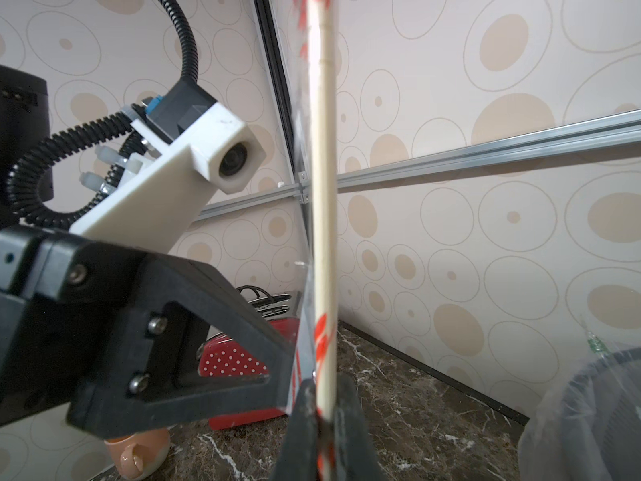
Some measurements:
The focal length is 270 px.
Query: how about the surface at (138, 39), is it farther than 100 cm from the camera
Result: No
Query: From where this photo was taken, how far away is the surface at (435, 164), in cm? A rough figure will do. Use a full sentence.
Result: Relative to the camera, the surface at (435, 164) sits at a depth of 44 cm.
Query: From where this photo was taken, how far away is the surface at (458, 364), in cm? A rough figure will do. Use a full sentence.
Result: Relative to the camera, the surface at (458, 364) sits at a depth of 56 cm.
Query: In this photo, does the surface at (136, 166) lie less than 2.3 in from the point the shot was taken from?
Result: No
